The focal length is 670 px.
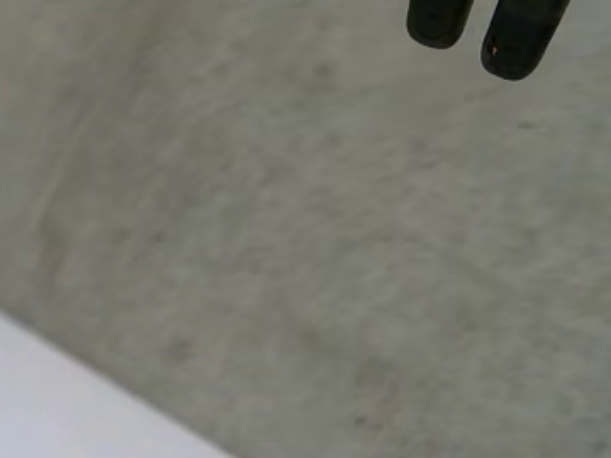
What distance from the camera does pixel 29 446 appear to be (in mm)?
546

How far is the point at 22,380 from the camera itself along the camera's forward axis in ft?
2.051

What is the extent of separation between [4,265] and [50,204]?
0.295 feet

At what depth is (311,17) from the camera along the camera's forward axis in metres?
0.663

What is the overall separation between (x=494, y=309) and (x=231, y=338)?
0.267 meters

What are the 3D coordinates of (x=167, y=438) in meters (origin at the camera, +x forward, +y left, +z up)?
(0.680, 0.142, -0.215)

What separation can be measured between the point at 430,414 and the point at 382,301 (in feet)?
0.412

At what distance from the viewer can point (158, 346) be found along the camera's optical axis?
71.6cm

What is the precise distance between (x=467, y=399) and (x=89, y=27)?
21.46 inches

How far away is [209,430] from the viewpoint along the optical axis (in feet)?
2.366

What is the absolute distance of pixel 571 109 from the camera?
2.131ft

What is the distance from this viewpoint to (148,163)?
2.273 ft

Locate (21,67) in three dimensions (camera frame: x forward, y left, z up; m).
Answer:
(0.691, 0.307, 0.175)

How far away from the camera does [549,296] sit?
2.199 feet

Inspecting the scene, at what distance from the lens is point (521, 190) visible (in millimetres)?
662

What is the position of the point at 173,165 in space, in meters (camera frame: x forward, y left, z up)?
(0.691, 0.138, 0.067)

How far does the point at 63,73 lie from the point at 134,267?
221mm

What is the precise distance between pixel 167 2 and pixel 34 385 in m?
0.406
